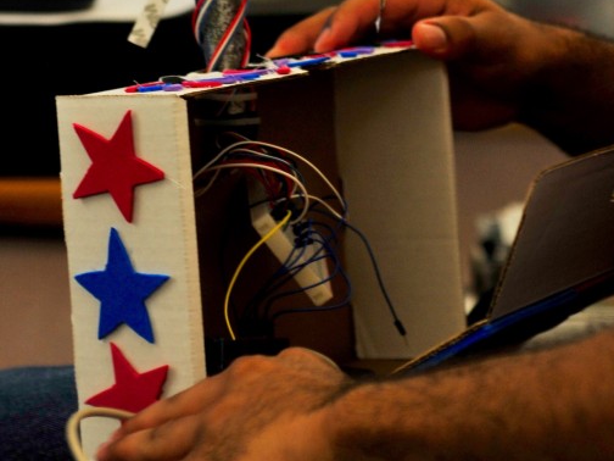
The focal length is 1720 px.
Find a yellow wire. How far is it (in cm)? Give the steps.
Pixel: (241, 267)
Edge pixels: (225, 325), (288, 212)
Size in the image = √((288 − 225)² + (325 − 212)²) = 129 px
True size ≈ 7.7 cm
Distance from the camera = focal length × true size / size in the image = 1720 × 7.7 / 129 = 102.7 cm
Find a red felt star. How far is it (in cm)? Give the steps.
Pixel: (115, 166)
Edge pixels: (84, 126), (130, 221)
Size in the image = √((130 − 84)² + (221 − 126)²) = 106 px
True size ≈ 5.6 cm
Distance from the camera = focal length × true size / size in the image = 1720 × 5.6 / 106 = 90.9 cm
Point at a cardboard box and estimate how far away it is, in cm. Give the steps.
Pixel: (215, 229)
Edge pixels: (72, 266), (452, 156)
Size in the image = √((452 − 72)² + (266 − 156)²) = 396 px
True size ≈ 24.2 cm
Distance from the camera = focal length × true size / size in the image = 1720 × 24.2 / 396 = 105.1 cm
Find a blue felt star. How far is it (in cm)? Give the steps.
Pixel: (122, 292)
Edge pixels: (111, 228), (148, 340)
Size in the image = √((148 − 111)² + (340 − 228)²) = 118 px
True size ≈ 6.3 cm
Distance from the camera = focal length × true size / size in the image = 1720 × 6.3 / 118 = 91.8 cm
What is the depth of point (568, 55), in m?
1.321
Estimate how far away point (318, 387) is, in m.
0.887
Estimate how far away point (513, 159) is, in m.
2.578
